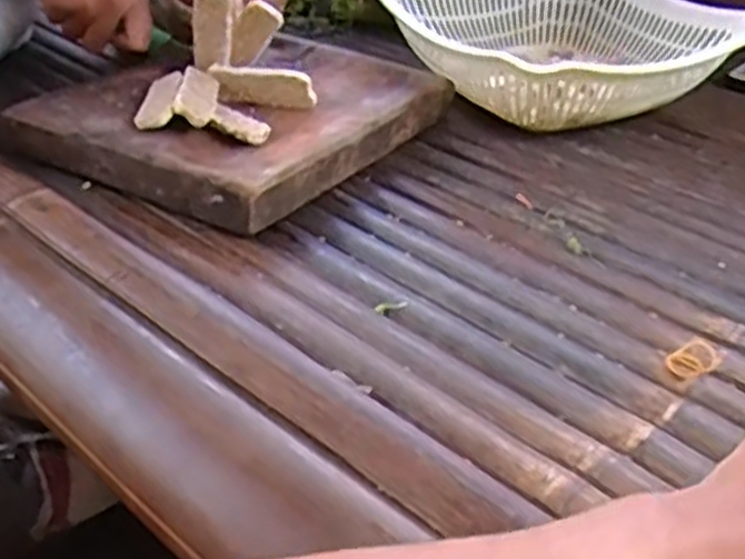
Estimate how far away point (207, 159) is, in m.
0.67
